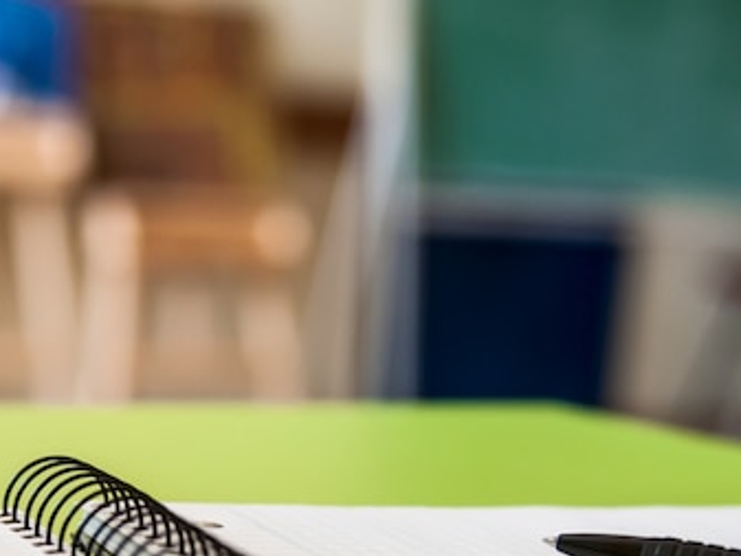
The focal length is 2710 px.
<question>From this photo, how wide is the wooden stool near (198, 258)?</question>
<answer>Approximately 0.34 m.</answer>
